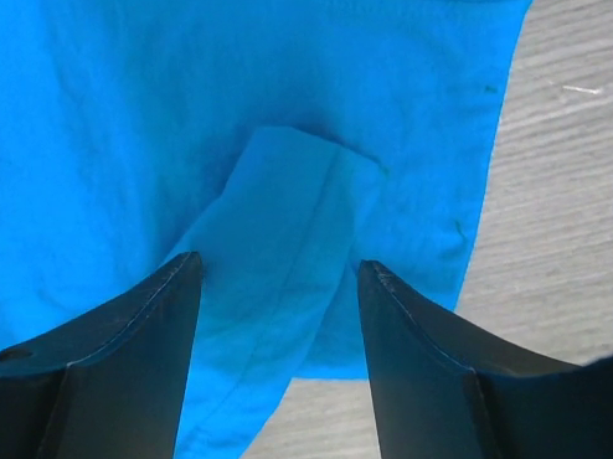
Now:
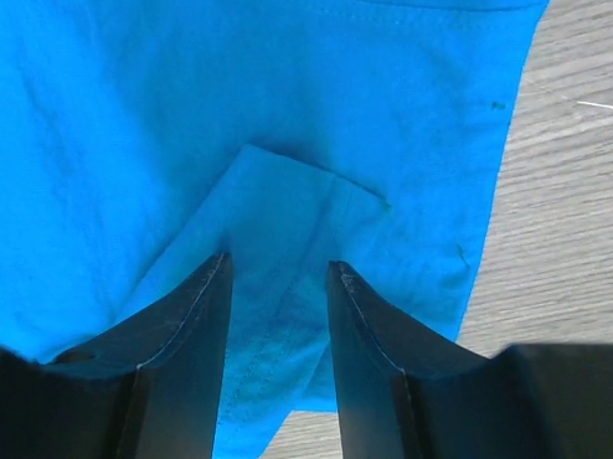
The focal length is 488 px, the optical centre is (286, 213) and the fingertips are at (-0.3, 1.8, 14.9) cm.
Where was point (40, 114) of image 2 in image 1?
[68, 102]
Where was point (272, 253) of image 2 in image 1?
[284, 225]
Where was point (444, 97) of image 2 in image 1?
[442, 82]
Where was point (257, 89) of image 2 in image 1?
[270, 75]
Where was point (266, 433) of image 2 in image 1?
[270, 405]
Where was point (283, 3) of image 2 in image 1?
out of view
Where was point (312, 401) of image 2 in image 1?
[317, 372]
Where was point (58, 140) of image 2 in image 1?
[84, 126]
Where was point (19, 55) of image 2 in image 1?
[49, 46]
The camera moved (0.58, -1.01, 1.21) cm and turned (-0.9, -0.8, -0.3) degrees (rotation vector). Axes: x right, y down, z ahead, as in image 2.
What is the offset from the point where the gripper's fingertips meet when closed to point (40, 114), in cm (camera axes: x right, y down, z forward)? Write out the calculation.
Same point in image 1: (68, 102)
Lens distortion: small
Corrected for the turn = (68, 102) rotated by (0.9, 0.8, 0.3) degrees = (76, 93)
Parallax in x = 76 - 40 = 36 px
Pixels from centre = 76 - 286 = -210 px
Depth = (focal length · move right - pixels from centre · move ahead) / parallax = (488 · 0.58 - (-210) · 1.21) / 36 = (283.04 - (-254.1)) / 36 = 537.14 / 36 = 14.9 cm
Right of the camera = (x - centre x) · depth / focal length = (40 - 286) · 14.9 / 488 = -7.5 cm
Down from the camera = (y - centre y) · depth / focal length = (114 - 213) · 14.9 / 488 = -3.0 cm
Offset = (right, down, depth) - fingertips = (-7.5, -3.0, 14.9) - (-0.3, 1.8, 14.9) = (-7.2, -4.8, 0.0) cm
Would the fingertips close on that exact spot? no
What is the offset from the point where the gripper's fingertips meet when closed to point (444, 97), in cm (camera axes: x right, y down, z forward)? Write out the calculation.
Same point in image 1: (442, 82)
Lens distortion: small
Corrected for the turn = (442, 82) rotated by (0.9, 0.8, 0.3) degrees = (451, 74)
Parallax in y = 74 - 97 = -23 px
Pixels from centre = 74 - 213 = -139 px
Depth = (focal length · move down - pixels from centre · move ahead) / parallax = (488 · (-1.01) - (-139) · 1.21) / (-23) = (-492.88 - (-168.19)) / (-23) = -324.69 / (-23) = 14.1 cm
Right of the camera = (x - centre x) · depth / focal length = (444 - 286) · 14.1 / 488 = 4.6 cm
Down from the camera = (y - centre y) · depth / focal length = (97 - 213) · 14.1 / 488 = -3.4 cm
Offset = (right, down, depth) - fingertips = (4.6, -3.4, 14.1) - (-0.3, 1.8, 14.9) = (4.9, -5.2, -0.8) cm
Would the fingertips close on that exact spot? no
